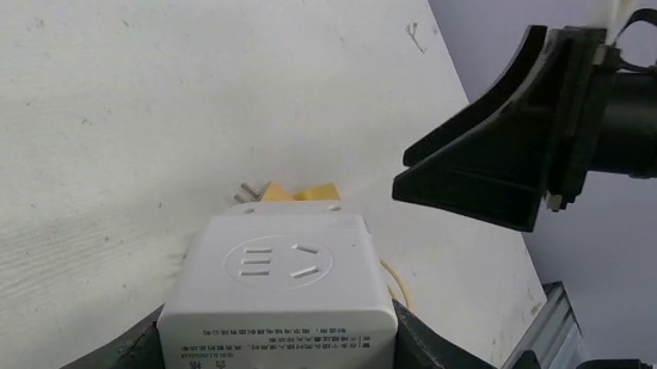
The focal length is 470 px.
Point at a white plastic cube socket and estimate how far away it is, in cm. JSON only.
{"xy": [281, 297], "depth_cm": 11.6}
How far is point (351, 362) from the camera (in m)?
0.116
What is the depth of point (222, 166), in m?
0.360
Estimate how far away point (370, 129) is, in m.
0.511
